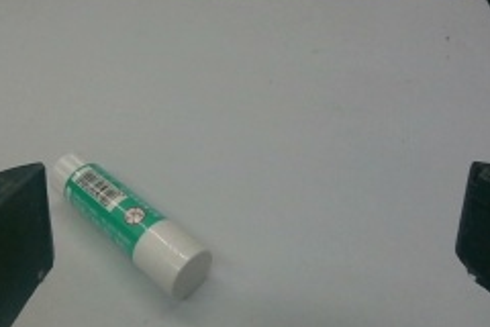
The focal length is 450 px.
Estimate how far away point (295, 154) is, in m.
0.257
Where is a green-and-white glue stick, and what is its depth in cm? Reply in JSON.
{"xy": [168, 254], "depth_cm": 18.7}
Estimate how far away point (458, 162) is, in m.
0.245
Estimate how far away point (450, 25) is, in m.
0.343
